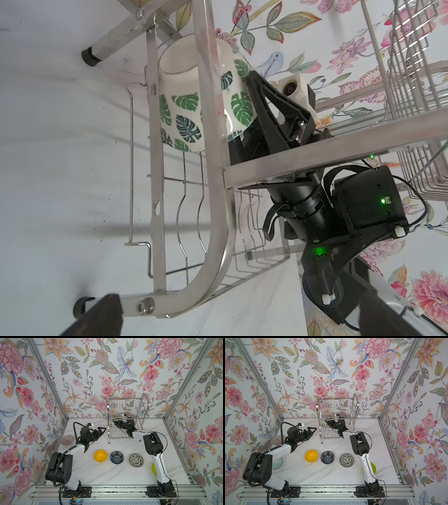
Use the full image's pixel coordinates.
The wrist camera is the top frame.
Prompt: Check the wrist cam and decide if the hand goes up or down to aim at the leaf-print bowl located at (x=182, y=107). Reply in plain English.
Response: It has to go up to point at the leaf-print bowl located at (x=182, y=107).

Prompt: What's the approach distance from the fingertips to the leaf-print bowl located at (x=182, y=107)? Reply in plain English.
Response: 0.146 m more.

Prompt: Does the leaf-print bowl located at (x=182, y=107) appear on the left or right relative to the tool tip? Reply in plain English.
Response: The leaf-print bowl located at (x=182, y=107)? left.

